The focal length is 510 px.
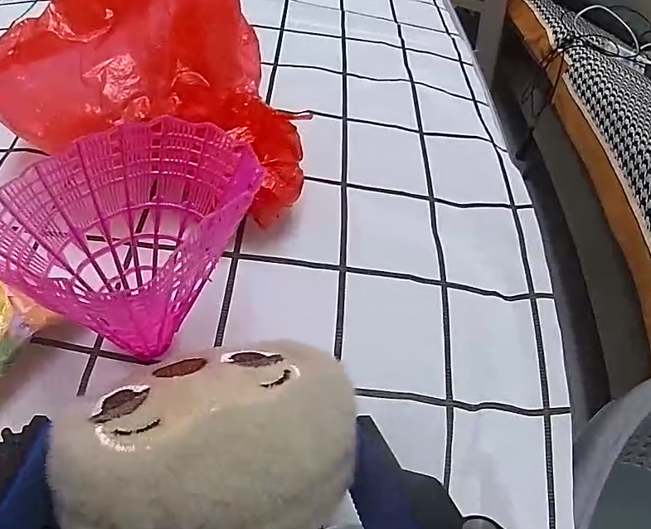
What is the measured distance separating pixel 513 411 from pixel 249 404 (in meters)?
0.104

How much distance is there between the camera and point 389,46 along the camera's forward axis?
0.305 meters

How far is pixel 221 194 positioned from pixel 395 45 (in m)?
0.235

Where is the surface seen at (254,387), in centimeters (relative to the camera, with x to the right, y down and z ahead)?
(-1.4, 2.5, 10.2)

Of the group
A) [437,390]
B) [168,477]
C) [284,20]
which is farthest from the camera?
[284,20]

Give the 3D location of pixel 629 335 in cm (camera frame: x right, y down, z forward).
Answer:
(59.9, 11.6, 85.2)

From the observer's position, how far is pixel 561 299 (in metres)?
1.231

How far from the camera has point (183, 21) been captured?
0.474 feet

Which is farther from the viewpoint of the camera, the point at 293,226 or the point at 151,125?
the point at 293,226

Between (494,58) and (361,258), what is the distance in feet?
4.776

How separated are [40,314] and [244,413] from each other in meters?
0.083

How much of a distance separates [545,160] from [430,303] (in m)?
1.301

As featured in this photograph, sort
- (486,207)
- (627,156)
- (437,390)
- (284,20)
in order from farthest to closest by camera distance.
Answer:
(627,156) → (284,20) → (486,207) → (437,390)

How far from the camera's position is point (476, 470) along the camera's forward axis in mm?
146

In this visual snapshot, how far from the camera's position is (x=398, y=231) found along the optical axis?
203mm

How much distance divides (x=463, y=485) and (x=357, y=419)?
55mm

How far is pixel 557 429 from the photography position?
0.510ft

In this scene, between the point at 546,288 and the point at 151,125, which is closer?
the point at 151,125

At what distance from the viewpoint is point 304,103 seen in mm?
249

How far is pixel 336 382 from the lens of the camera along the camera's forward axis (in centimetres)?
11.1

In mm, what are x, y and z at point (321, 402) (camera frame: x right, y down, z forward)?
(0, 29, 104)

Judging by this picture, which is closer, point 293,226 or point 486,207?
point 293,226

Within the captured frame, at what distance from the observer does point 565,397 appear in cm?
16.2
